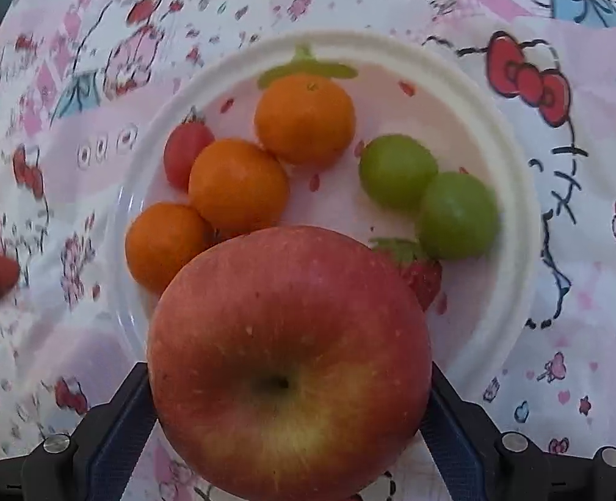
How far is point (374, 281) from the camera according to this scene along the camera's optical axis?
0.089 metres

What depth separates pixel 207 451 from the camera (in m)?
0.084

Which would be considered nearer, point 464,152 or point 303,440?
point 303,440

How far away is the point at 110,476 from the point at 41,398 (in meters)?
0.167

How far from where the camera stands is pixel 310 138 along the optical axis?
14.9cm

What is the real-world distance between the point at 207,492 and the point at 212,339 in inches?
4.85

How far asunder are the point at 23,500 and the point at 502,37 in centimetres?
23.0

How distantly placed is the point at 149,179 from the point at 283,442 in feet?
0.503

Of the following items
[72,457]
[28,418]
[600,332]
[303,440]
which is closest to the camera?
[72,457]

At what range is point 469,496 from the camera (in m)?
0.064

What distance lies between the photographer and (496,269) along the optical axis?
0.420 feet

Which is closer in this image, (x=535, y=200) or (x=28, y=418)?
(x=535, y=200)

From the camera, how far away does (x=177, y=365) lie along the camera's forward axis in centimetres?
8.6

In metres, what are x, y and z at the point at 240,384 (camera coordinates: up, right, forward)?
(-0.032, -0.016, 0.086)

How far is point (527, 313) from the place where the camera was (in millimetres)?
112

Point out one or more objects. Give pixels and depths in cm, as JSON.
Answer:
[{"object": "strawberry", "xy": [416, 267], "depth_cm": 12.9}, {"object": "large red apple", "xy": [291, 368], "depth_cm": 8.5}]

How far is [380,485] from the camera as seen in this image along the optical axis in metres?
0.133

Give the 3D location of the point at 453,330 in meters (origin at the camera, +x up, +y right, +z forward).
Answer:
(-0.030, 0.057, 0.135)
